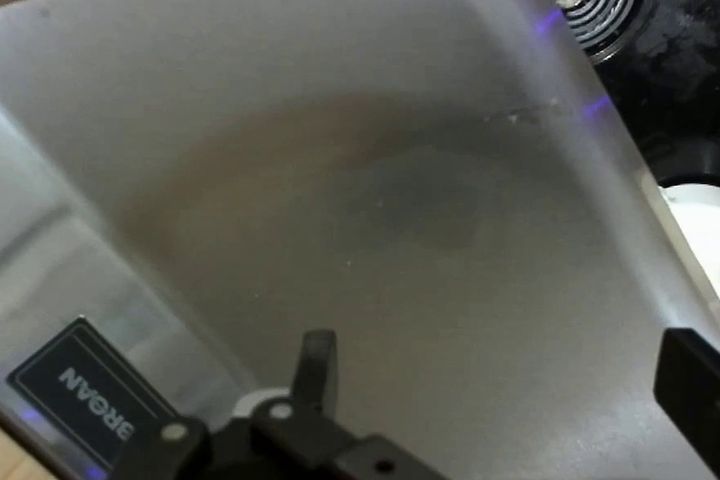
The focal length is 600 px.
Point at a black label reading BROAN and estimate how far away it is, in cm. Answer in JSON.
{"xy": [78, 381], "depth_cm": 18.7}
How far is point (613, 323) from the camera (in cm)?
20.9
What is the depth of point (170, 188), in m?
0.199
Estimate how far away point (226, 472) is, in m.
0.110
